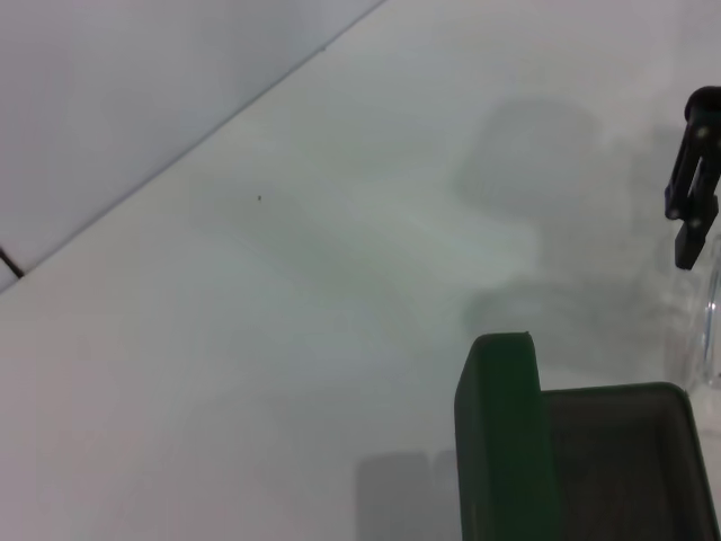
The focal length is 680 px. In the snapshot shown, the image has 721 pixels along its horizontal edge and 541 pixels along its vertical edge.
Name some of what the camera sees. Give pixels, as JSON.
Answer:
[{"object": "green glasses case", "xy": [530, 450]}]

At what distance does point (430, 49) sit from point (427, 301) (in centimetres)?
21.9

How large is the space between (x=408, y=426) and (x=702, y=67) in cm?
31.6

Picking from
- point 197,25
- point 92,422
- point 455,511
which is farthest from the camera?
point 197,25

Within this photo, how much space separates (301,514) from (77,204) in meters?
0.23

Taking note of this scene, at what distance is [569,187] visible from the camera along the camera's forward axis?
408mm

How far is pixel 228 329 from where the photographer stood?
0.38m

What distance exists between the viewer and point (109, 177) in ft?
1.38

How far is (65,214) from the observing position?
41.3 cm

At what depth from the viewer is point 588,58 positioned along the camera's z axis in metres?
0.47

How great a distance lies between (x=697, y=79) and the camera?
44.8 centimetres

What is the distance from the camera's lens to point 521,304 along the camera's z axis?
1.194 ft

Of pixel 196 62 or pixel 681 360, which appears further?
pixel 196 62

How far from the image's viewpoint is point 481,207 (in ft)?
1.33

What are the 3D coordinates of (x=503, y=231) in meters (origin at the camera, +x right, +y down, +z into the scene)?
(0.086, -0.024, 0.394)

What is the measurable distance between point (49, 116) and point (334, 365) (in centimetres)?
20.1

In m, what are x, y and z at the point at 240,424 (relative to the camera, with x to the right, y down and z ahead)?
(-0.056, 0.075, 0.343)

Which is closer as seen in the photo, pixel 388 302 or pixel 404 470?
pixel 404 470
